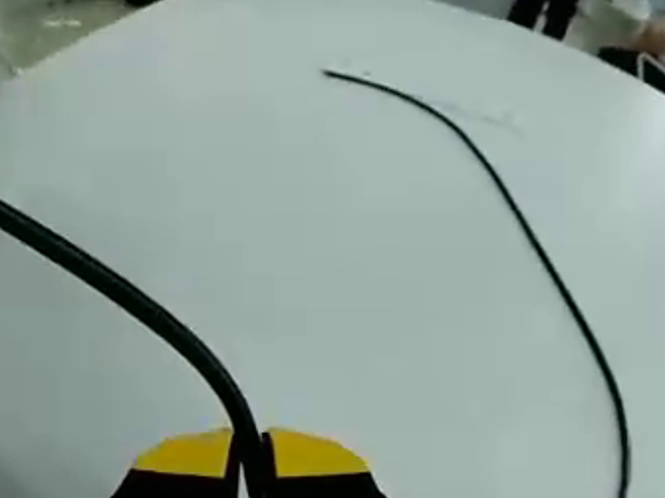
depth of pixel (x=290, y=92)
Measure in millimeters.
477 millimetres.
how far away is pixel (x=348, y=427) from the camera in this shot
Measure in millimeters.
227 millimetres.
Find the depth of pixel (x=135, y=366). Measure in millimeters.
229 millimetres.
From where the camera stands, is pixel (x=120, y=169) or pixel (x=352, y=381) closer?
Pixel (x=352, y=381).
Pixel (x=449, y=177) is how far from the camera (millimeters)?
398 millimetres.
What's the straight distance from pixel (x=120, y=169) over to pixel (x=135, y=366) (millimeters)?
207 millimetres.
